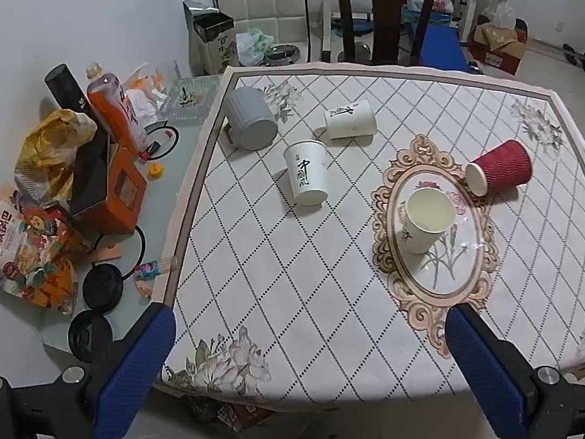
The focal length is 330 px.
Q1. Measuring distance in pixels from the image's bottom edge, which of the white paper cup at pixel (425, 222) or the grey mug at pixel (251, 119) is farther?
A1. The grey mug

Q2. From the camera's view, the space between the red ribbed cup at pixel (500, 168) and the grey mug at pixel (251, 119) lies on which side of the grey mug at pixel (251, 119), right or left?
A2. Right

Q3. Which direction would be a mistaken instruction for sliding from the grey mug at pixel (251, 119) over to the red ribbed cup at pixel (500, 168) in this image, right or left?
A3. Left

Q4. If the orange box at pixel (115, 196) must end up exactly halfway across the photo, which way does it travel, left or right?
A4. Right

